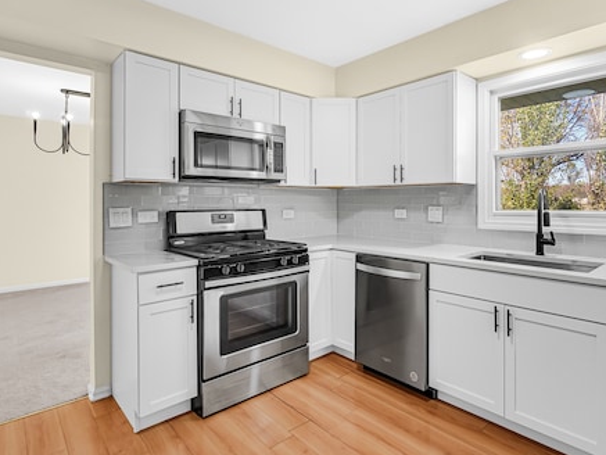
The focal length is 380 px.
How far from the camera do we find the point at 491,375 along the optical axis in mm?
2110

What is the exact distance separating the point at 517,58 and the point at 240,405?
2.92m

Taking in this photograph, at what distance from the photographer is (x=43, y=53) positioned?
2562 mm

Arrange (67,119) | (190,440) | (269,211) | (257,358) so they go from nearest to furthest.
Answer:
(190,440), (257,358), (269,211), (67,119)

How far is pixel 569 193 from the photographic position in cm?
236

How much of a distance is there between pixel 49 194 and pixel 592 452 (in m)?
7.05

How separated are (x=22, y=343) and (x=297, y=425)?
2972 millimetres

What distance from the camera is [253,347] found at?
265 centimetres

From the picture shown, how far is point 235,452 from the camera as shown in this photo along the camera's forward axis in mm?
2118

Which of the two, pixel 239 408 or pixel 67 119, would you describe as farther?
pixel 67 119

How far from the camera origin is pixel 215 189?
10.6 ft

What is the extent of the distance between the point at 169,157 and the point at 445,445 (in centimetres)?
243

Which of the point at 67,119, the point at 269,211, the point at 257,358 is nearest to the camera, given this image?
the point at 257,358

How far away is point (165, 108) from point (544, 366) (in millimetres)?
2753

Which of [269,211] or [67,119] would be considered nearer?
[269,211]

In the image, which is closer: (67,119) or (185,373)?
(185,373)

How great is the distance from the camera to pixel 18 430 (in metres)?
2.48

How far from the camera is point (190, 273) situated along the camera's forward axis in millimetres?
2451

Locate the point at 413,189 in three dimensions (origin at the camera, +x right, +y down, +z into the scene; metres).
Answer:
(0.99, -0.34, 3.27)

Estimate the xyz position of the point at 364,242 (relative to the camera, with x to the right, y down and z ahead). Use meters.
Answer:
(0.56, 0.13, 3.38)

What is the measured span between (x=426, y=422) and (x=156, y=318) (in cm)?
171

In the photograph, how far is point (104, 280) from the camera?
2.78 meters

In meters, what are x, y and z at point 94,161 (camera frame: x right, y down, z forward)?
(-1.35, -0.44, 2.73)
